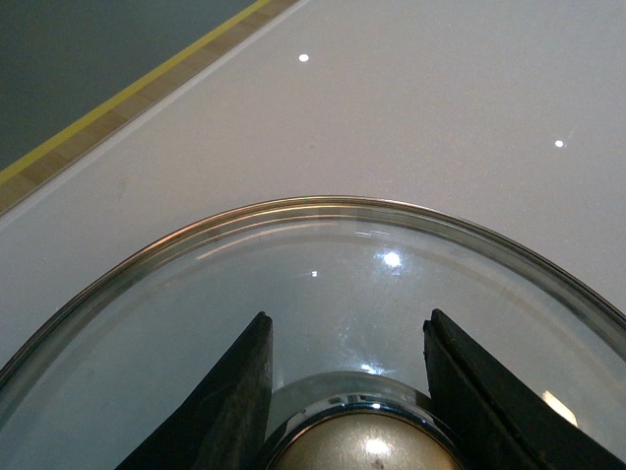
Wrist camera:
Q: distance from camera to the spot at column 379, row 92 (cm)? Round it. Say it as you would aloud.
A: Twenty-five centimetres
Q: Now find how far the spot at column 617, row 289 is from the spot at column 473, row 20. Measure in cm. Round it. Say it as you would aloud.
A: Twenty-three centimetres
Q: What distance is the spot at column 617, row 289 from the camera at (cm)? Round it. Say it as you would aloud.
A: Sixteen centimetres
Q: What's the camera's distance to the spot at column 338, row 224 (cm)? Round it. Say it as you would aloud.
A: Eighteen centimetres
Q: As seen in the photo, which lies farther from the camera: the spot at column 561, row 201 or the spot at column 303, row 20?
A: The spot at column 303, row 20
